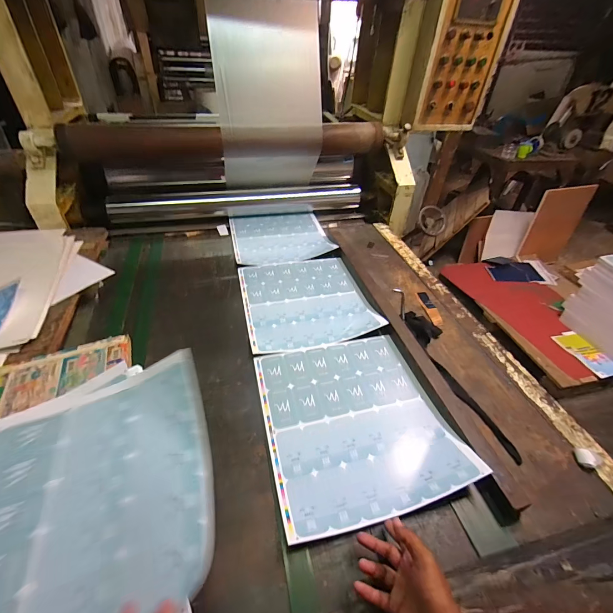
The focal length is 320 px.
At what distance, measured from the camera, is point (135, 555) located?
34.9 cm

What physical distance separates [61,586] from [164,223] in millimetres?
1229

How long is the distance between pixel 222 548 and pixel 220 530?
0.024m

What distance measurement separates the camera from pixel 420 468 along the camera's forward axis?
58.2 centimetres

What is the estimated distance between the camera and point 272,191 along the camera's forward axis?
1.414m

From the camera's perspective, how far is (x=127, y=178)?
3.927ft

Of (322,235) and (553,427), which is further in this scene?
(322,235)

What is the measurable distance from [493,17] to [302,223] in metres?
0.962

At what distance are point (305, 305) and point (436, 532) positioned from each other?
1.955ft

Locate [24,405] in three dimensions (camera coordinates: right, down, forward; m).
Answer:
(-0.466, 0.164, 0.527)

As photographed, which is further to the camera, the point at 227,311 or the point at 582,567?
the point at 227,311

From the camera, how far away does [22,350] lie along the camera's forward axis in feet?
2.136

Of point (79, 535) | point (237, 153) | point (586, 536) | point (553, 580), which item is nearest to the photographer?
point (79, 535)

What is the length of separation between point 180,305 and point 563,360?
6.560 feet

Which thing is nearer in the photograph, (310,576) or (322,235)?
(310,576)

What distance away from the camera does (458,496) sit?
563 millimetres

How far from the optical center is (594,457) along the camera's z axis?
619mm

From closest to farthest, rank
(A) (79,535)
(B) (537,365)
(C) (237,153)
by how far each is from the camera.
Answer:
(A) (79,535) → (C) (237,153) → (B) (537,365)

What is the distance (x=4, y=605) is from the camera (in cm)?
33.1

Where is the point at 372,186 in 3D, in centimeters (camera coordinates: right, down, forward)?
(30.1, -54.3, 144.7)

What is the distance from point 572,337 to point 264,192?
185.2cm

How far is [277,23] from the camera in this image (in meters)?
0.973

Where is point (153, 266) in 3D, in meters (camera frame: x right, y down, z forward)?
(-0.513, -0.133, 1.070)
